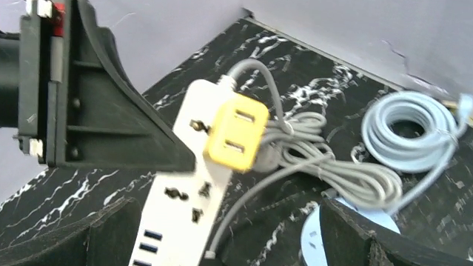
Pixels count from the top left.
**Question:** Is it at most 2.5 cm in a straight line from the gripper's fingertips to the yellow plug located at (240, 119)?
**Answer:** nope

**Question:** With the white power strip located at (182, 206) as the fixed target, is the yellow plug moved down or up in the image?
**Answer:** down

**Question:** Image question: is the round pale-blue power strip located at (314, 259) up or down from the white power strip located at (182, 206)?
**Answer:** down

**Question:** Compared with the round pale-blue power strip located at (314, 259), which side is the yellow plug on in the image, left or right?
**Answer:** left

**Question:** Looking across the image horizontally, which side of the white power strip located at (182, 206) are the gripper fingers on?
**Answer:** right

